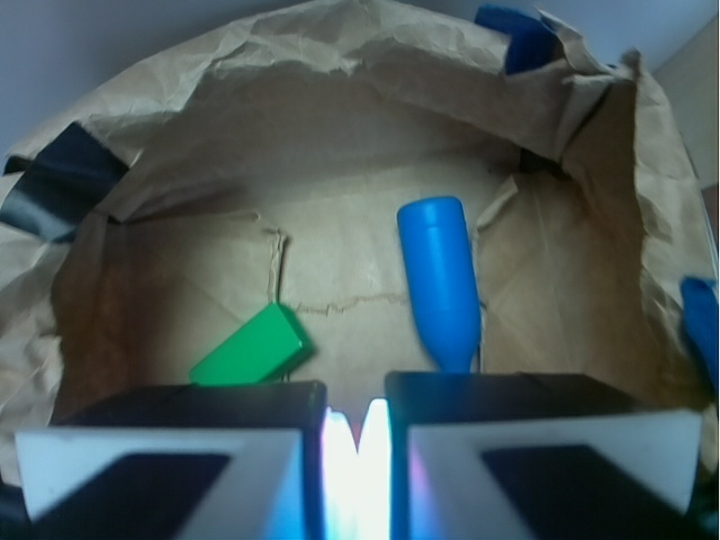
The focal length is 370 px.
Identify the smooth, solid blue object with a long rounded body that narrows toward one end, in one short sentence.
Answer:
It looks like a plain blue toy bottle.
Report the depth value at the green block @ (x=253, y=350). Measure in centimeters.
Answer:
18.3 centimeters
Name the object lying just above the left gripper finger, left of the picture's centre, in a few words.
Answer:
a green rectangular block
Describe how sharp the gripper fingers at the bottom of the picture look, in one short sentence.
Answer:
The gripper fingers look blurry and out of focus.
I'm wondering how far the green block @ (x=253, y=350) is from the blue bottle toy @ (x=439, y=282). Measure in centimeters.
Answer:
9.7 centimeters
